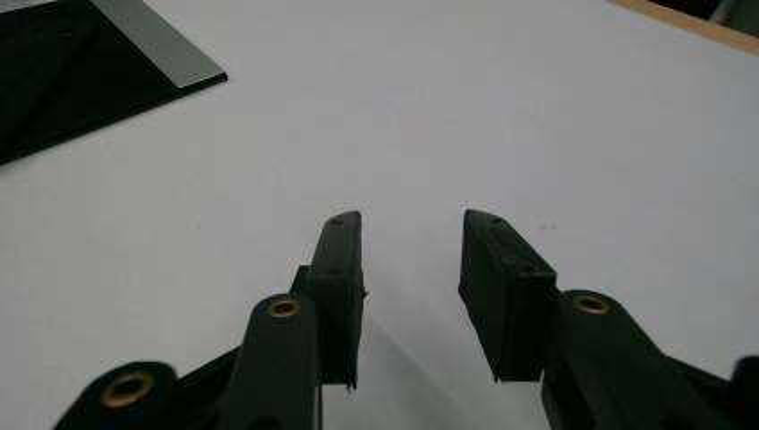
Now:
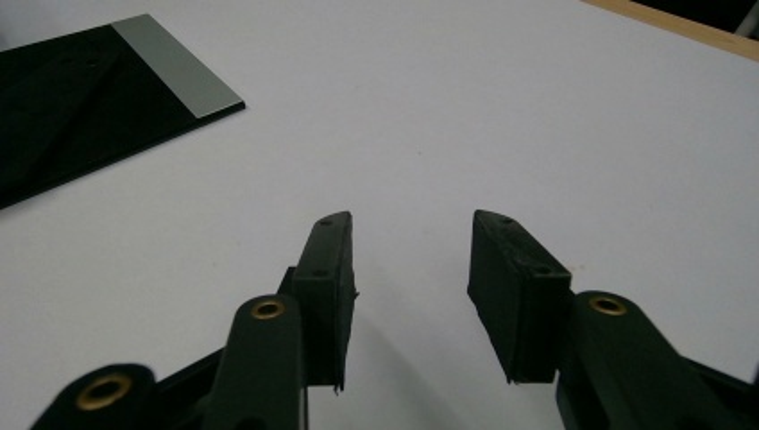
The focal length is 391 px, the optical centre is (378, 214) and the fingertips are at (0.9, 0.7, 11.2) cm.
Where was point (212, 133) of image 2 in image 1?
[195, 104]
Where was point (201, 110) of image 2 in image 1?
[182, 80]
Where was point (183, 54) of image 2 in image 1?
[162, 26]
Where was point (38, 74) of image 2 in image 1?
[10, 42]
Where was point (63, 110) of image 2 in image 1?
[39, 77]
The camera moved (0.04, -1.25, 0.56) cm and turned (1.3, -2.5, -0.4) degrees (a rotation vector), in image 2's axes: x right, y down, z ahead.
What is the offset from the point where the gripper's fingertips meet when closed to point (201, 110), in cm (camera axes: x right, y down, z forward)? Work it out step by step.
In image 1: (182, 80)
Lens distortion: small
With the camera's turn undone = (182, 80) rotated by (-1.3, 2.5, 0.4) degrees = (205, 91)
Shift in y = 91 − 110 = -19 px
Pixels from centre = 91 − 214 = -123 px
Depth = (focal length × move down − pixels from centre × move ahead) ÷ shift = (391 × (-1.25) − (-123) × 0.56) ÷ (-19) = (-488.75 − (-68.88)) ÷ (-19) = -419.87 ÷ (-19) = 22.1 cm
Right of the camera ≈ -10.1 cm
Down from the camera ≈ -6.0 cm
From the fingertips = (right, down, depth) − fingertips = (-10.1, -6.0, 22.1) − (0.9, 0.7, 11.2) = (-11.0, -6.7, 10.9) cm
Between the fingers? no
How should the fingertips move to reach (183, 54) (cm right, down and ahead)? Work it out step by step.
In image 1: (162, 26)
Lens distortion: small
With the camera's turn undone = (162, 26) rotated by (-1.3, 2.5, 0.4) degrees = (187, 39)
Shift in y = 39 − 54 = -15 px
Pixels from centre = 39 − 214 = -175 px
Depth = (focal length × move down − pixels from centre × move ahead) ÷ shift = (391 × (-1.25) − (-175) × 0.56) ÷ (-15) = (-488.75 − (-98)) ÷ (-15) = -390.75 ÷ (-15) = 26.1 cm
Right of the camera ≈ -13.2 cm
Down from the camera ≈ -10.8 cm
From the fingertips = (right, down, depth) − fingertips = (-13.2, -10.8, 26.1) − (0.9, 0.7, 11.2) = (-14.1, -11.5, 14.9) cm
Between the fingers? no
